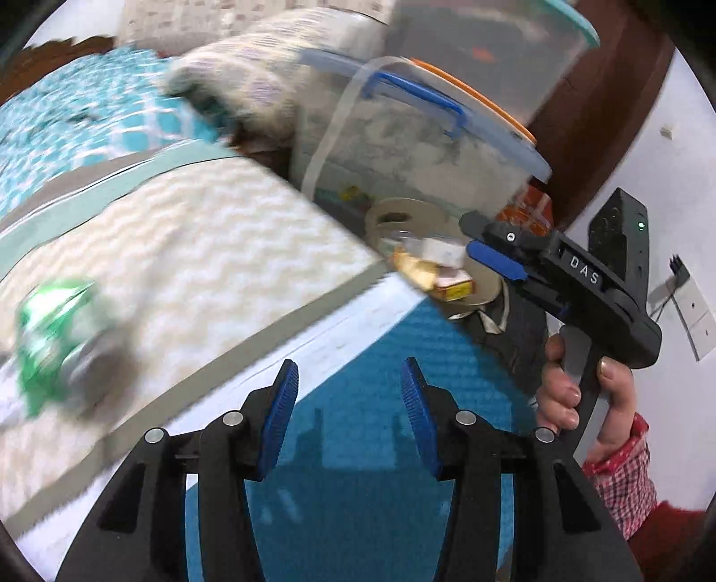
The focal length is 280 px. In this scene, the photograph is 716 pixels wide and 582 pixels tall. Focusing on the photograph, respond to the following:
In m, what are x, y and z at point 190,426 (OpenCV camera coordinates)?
(-0.103, 0.081, 0.142)

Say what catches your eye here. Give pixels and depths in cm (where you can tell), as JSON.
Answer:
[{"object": "yellow box", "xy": [456, 288], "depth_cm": 35.8}, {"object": "clear storage box", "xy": [425, 147]}, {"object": "patterned pillow", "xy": [250, 76], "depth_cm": 35.0}, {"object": "blurred green wrapper", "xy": [53, 331]}, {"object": "white packet", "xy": [436, 248], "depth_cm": 36.4}, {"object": "round beige trash bin", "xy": [402, 215], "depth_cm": 42.6}]

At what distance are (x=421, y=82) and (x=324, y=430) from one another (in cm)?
41.5

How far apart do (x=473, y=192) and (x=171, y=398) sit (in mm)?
468

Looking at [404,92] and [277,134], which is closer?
[404,92]

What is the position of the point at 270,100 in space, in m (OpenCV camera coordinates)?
(-0.146, -0.363, 0.387)

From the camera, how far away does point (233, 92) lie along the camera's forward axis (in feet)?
1.16

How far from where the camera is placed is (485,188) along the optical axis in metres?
0.38

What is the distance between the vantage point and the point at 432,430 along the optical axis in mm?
74

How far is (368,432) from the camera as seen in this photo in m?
0.18

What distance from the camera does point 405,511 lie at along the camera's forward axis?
14.6 cm

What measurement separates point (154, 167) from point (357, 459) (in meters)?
0.42

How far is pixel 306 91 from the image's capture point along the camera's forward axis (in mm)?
374

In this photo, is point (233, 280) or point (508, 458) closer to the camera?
point (508, 458)

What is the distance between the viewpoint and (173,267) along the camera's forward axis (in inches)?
8.23

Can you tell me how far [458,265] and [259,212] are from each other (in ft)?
0.89

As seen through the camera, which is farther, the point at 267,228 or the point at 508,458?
the point at 267,228

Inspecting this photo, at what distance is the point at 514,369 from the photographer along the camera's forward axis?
1.914 feet
